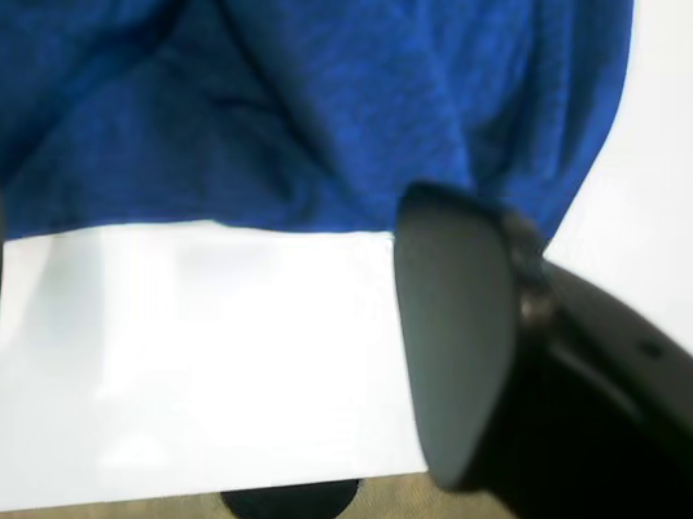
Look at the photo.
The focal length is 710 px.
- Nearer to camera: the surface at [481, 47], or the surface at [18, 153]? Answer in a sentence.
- Looking at the surface at [481, 47] and the surface at [18, 153], what sits nearer the lens is the surface at [18, 153].
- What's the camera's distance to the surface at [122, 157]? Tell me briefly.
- The depth at the surface at [122, 157] is 184 millimeters.
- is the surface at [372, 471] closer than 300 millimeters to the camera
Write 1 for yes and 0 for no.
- 1
